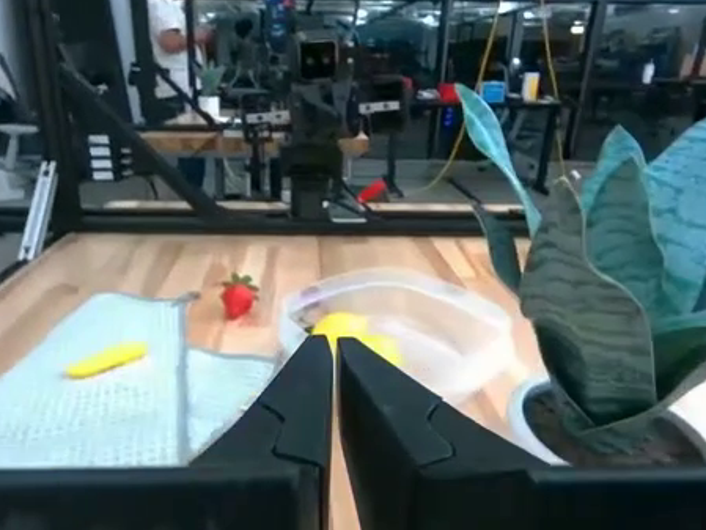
Distance of pixel column 576, row 112 from the lens?
Answer: Approximately 3998 millimeters.
Kindly provide the distance between pixel column 596, row 291 and pixel column 571, row 346.
Answer: Approximately 42 millimeters.
What's the range from the camera to pixel column 571, row 346?
Answer: Approximately 232 millimeters.
Which one is less deep in the scene, pixel column 29, row 14 or pixel column 36, row 449?
Answer: Pixel column 36, row 449.
the depth at pixel column 596, row 291?
Answer: Approximately 199 millimeters.
Pixel column 604, row 101 is how far from the camera?
Answer: Approximately 3955 millimeters.
Does pixel column 104, row 14 sit beyond the 1000 millimeters mark from the camera? Yes or no?
Answer: Yes.
Distance, pixel column 576, row 112 to pixel column 104, row 14?
Answer: Approximately 3369 millimeters.
